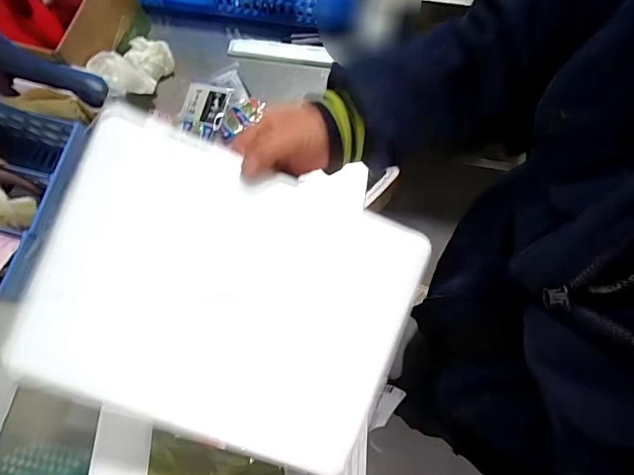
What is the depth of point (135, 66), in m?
0.603
